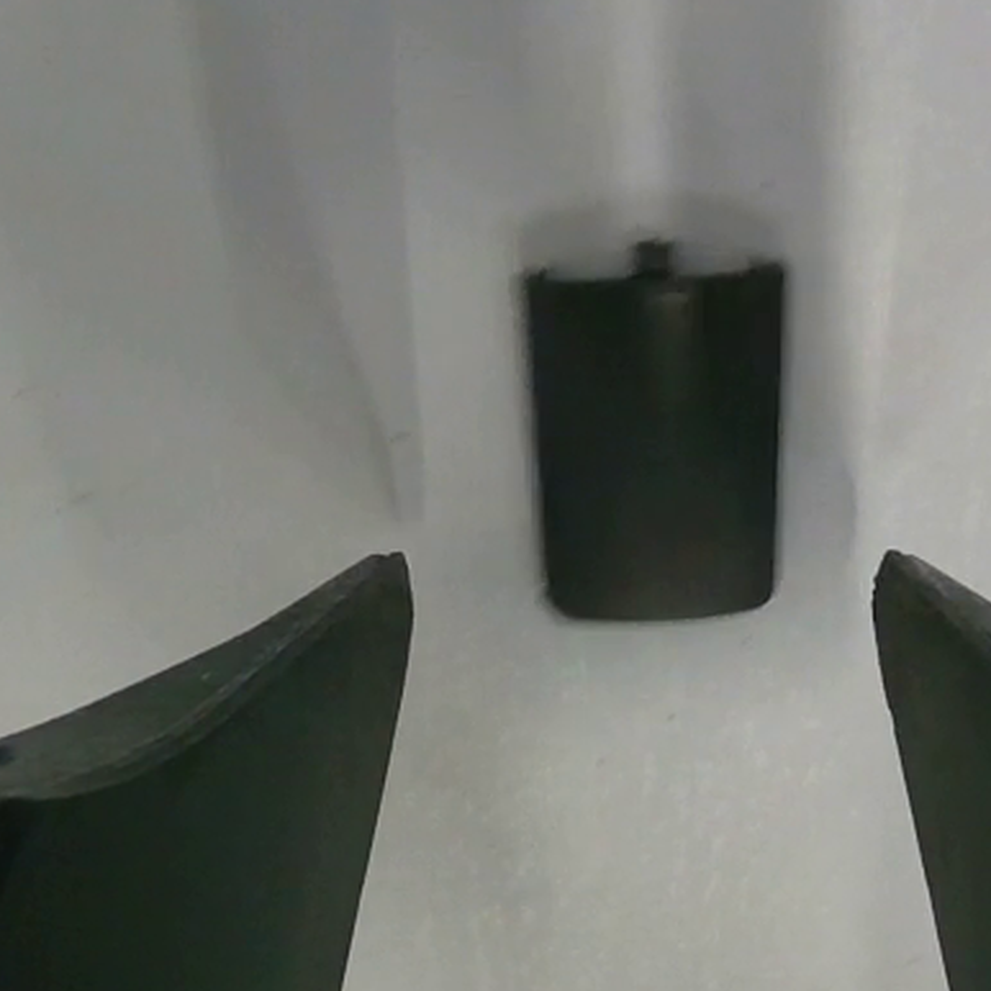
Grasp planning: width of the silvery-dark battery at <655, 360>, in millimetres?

About 36 mm.

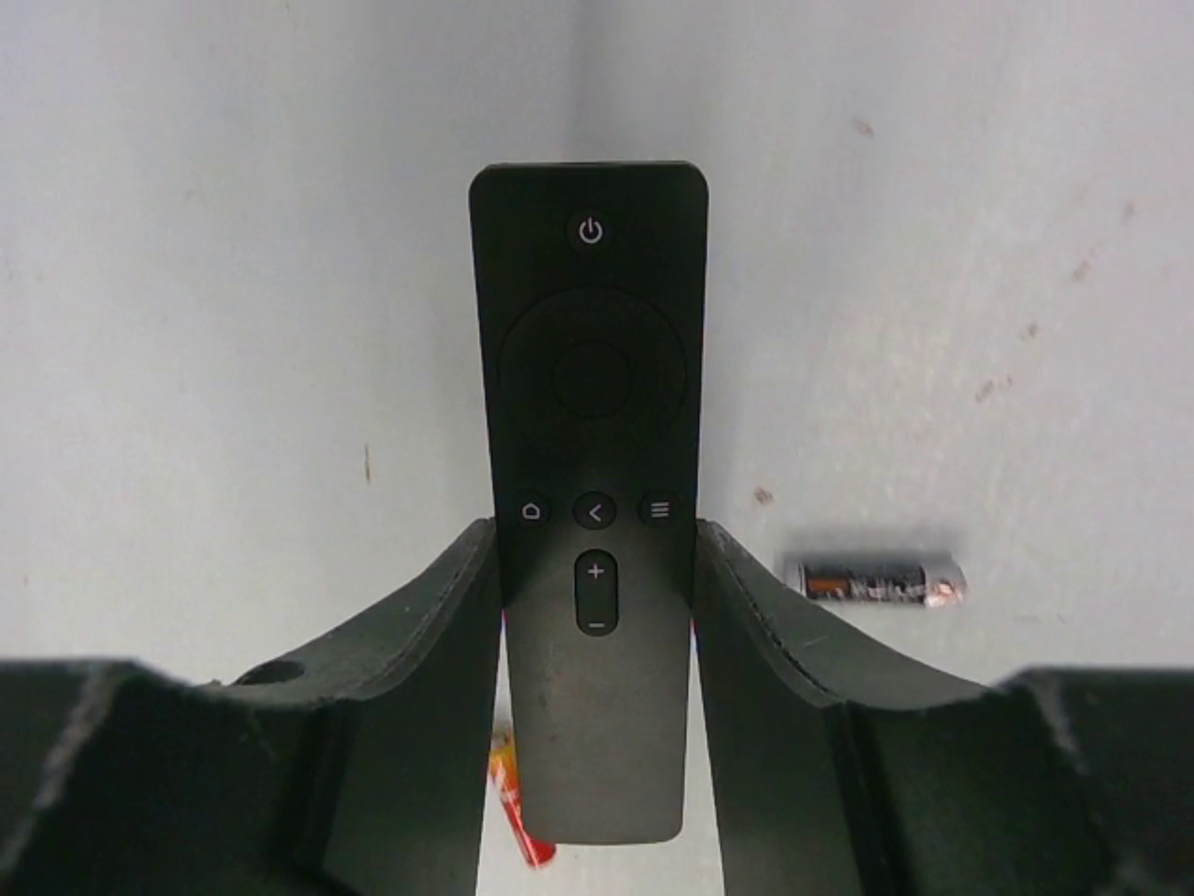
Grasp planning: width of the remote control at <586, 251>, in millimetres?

About 37 mm.

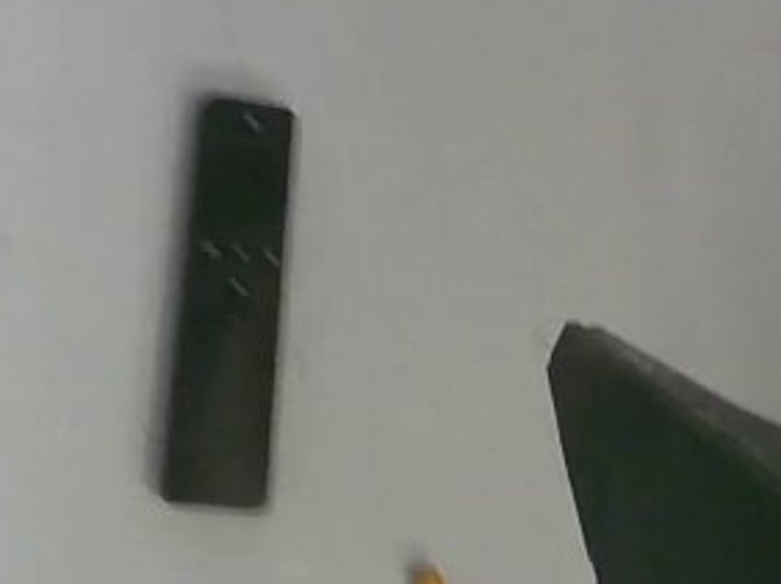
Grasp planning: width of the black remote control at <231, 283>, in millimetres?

About 35 mm.

